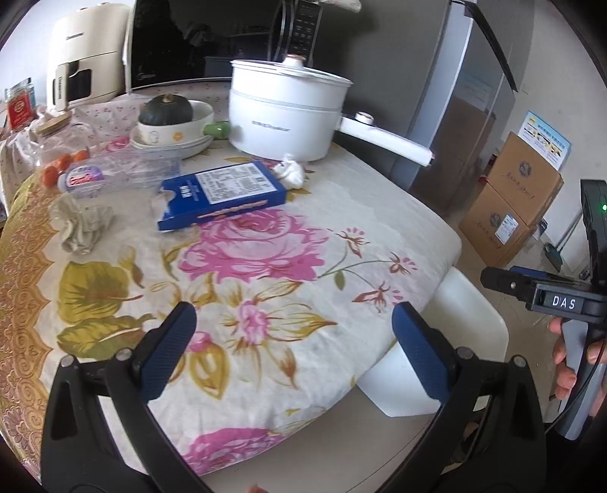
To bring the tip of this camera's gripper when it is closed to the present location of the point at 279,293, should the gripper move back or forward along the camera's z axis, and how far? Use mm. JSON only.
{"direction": "forward", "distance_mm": 94}

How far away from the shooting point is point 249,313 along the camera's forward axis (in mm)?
205

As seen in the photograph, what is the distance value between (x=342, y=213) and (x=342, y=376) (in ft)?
0.76

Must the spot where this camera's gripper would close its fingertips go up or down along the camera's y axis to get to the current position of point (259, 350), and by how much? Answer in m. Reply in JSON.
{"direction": "down", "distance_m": 0.061}

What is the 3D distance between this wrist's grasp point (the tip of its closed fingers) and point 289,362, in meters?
0.08

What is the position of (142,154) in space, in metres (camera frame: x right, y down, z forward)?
(-0.219, -0.122, 0.270)

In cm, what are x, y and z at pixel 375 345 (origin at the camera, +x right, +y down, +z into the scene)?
(7.9, 10.3, 19.8)

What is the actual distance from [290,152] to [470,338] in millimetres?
530

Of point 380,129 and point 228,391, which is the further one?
point 380,129

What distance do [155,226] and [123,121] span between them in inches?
14.42

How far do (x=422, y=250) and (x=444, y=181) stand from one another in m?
0.52

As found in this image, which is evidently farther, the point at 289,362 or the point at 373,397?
the point at 373,397

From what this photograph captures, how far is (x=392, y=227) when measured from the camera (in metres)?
0.34

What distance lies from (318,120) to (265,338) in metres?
0.34

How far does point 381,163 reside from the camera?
60.4 cm

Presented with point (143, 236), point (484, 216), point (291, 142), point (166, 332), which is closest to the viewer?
point (166, 332)

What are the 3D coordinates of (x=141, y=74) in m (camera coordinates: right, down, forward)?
(-0.316, -0.342, 0.315)

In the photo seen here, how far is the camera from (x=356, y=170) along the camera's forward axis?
0.47 metres

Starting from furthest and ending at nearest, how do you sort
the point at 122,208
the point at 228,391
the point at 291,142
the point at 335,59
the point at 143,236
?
the point at 335,59, the point at 291,142, the point at 122,208, the point at 143,236, the point at 228,391

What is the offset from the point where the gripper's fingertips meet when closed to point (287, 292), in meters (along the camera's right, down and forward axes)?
(-0.006, 0.018, 0.097)

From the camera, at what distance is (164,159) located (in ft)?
0.92

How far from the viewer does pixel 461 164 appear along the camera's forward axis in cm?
66.0

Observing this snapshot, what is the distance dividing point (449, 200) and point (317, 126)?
2.727 ft

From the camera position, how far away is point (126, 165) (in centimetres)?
25.6

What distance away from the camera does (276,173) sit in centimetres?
35.5

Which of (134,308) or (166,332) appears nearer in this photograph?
(166,332)

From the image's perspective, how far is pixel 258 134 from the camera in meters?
0.36
